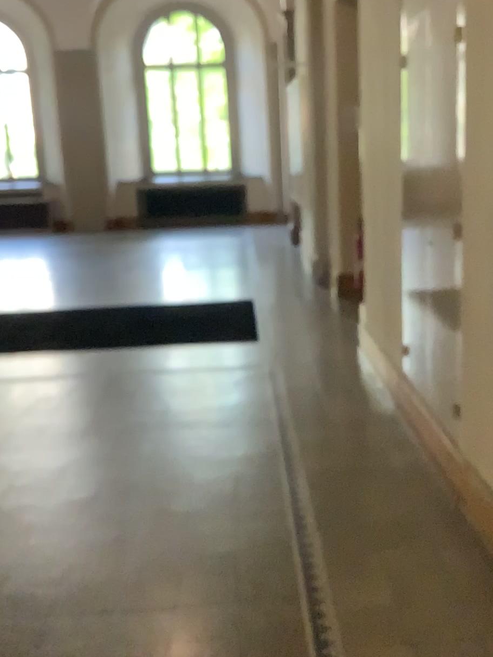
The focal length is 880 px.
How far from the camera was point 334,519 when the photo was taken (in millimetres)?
3412

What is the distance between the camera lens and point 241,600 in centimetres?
283

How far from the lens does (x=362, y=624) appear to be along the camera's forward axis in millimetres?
2639

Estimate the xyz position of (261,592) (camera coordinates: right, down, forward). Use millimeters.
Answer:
(49, 860, 2875)

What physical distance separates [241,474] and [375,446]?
27.9 inches

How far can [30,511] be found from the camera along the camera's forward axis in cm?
365

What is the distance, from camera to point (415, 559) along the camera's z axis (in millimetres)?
3038

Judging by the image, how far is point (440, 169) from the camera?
3699 millimetres

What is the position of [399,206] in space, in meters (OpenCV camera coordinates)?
(0.69, -0.55, 3.94)

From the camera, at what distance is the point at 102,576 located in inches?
120

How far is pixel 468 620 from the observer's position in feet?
8.62

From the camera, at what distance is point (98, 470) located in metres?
4.08

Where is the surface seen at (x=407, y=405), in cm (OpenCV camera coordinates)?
(80, 38, 433)
